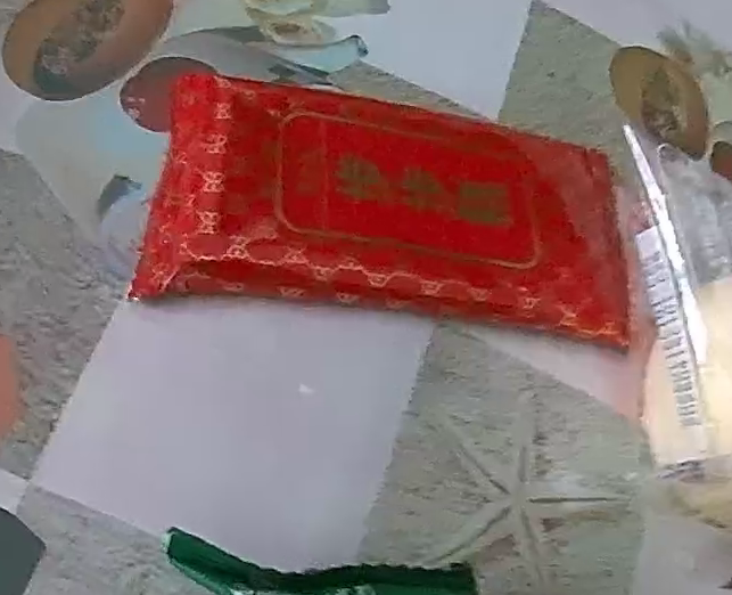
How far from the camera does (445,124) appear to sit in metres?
0.168

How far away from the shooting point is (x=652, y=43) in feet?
0.760

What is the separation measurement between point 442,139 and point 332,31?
2.03 inches

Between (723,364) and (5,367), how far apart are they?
0.141 metres

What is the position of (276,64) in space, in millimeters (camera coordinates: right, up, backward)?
(-22, 63, -178)

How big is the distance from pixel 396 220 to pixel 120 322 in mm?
61

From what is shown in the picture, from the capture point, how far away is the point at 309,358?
141 millimetres

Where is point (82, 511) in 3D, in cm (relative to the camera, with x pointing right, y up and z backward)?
(-5.1, -3.7, -11.5)

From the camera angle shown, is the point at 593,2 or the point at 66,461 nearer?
the point at 66,461

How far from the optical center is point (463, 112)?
0.612 feet

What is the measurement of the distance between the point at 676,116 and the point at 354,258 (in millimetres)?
140

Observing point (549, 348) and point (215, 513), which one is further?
point (549, 348)

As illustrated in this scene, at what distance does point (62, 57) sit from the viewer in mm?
163

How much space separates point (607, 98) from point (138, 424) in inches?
6.67

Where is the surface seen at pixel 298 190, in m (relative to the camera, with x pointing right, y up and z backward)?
(-0.014, 0.023, -0.147)

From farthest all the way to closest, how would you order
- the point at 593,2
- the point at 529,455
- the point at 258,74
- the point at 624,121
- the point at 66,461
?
the point at 593,2
the point at 624,121
the point at 258,74
the point at 529,455
the point at 66,461

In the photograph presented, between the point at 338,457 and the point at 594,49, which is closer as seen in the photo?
the point at 338,457

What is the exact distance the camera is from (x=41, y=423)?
120mm

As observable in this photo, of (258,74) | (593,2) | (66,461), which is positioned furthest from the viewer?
(593,2)

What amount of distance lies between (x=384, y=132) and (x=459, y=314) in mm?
45

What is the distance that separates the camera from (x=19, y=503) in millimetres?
112

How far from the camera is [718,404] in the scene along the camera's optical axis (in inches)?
4.96

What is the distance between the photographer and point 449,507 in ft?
0.439
